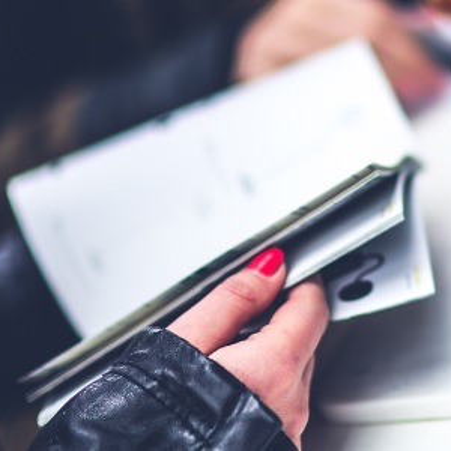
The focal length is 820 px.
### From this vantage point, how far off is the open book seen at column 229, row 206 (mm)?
362 millimetres.

